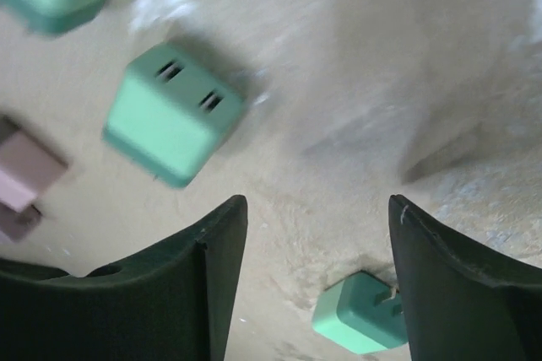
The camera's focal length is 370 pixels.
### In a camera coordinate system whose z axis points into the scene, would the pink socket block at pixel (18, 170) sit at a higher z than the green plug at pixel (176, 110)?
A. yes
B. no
A.

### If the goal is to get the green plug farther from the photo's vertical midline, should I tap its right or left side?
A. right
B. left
A.

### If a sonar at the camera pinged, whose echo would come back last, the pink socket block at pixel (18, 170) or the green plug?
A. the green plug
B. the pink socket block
B.

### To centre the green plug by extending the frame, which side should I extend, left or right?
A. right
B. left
B.

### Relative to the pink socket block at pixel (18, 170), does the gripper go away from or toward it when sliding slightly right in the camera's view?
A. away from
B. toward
A.

